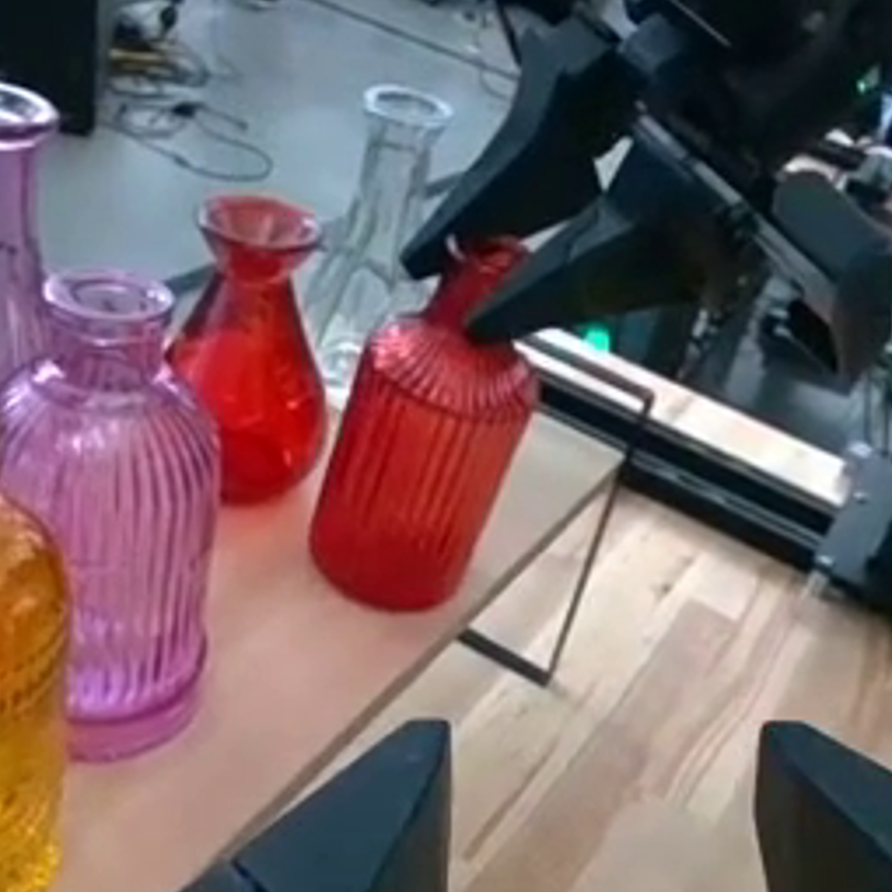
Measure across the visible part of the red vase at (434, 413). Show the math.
Real span ≈ 13.2 cm
Edge pixels: (356, 599), (507, 241)
Apparent span = √((507 - 356)² + (599 - 241)²) = 389 px
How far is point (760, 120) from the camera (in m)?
0.317
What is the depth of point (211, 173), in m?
3.337
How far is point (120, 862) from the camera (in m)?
0.293
